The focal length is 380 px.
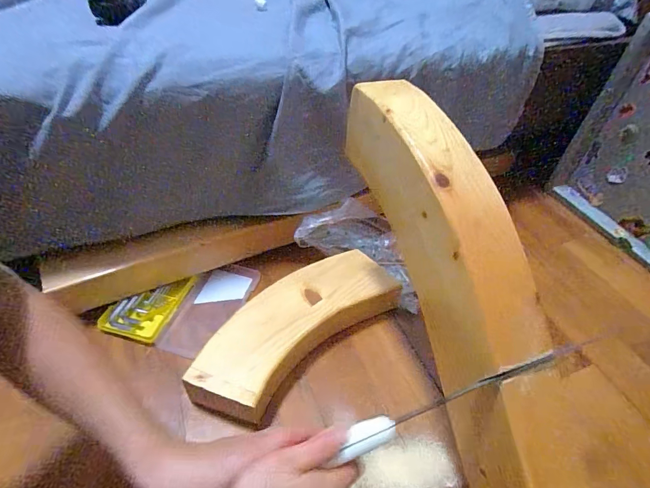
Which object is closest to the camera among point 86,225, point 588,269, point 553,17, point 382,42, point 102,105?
point 102,105

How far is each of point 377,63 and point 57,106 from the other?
43.5 cm

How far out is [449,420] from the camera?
528 mm

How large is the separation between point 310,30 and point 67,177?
1.340ft

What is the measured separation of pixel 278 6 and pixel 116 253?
48.1 cm

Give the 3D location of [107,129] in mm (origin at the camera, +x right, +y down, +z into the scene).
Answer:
(-269, -141, 470)

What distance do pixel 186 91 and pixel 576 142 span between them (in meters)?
0.844

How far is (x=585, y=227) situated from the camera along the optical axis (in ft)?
2.825

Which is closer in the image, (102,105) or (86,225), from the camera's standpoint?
(102,105)

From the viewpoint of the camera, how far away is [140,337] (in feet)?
1.945

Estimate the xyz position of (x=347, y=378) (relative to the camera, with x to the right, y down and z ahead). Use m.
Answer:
(0.034, 0.207, 0.586)

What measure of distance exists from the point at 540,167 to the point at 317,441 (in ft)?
2.921

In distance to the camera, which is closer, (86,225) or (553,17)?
(86,225)

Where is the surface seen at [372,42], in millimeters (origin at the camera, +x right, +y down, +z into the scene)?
(73, -311, 589)

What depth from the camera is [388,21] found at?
0.629m

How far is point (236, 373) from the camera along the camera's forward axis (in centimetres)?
49.8

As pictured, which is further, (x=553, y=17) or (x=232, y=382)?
(x=553, y=17)

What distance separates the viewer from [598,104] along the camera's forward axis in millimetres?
810

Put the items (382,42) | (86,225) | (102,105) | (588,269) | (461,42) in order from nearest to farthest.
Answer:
1. (102,105)
2. (86,225)
3. (382,42)
4. (461,42)
5. (588,269)

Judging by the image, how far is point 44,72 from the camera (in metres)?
0.448

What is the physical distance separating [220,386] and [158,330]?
0.188 metres

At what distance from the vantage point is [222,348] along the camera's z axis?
525 mm

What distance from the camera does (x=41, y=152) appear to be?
462 mm
